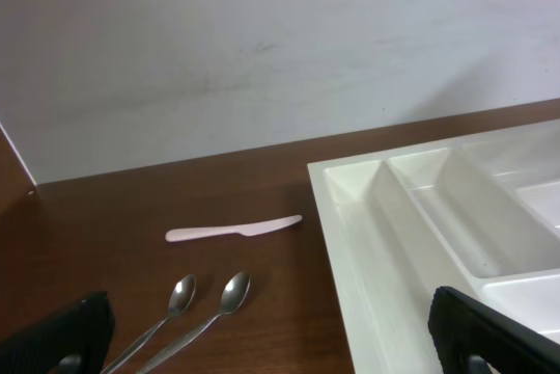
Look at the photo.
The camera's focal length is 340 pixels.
Give the sideways direction in the photo in which the pale plastic knife @ (x=255, y=229) must be moved to align with the gripper. Answer in JSON.
Answer: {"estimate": "right"}
Is the pale plastic knife @ (x=255, y=229) down or up from the spoon @ (x=236, y=287) as it appears in the image? Answer in JSON.
Answer: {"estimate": "up"}
As the picture shows it, must the spoon @ (x=236, y=287) be moved right or left so that it lines up with the unmoving gripper? Answer in JSON.
Answer: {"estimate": "right"}
